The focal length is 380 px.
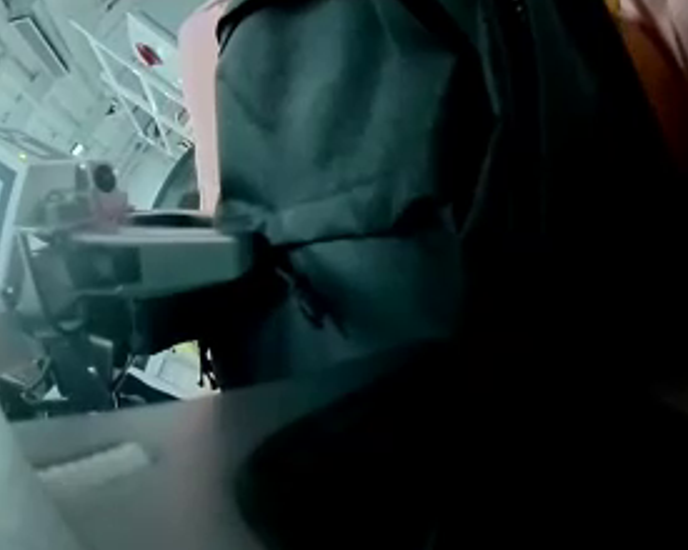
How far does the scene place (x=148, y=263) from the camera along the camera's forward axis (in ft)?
0.670

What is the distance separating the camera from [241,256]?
8.59 inches

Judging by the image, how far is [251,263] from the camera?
0.226m

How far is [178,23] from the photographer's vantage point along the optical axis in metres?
1.603

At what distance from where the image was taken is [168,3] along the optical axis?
5.152 feet

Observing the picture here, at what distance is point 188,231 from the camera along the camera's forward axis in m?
0.220

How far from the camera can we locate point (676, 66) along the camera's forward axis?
14.5cm

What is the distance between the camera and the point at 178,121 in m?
2.859
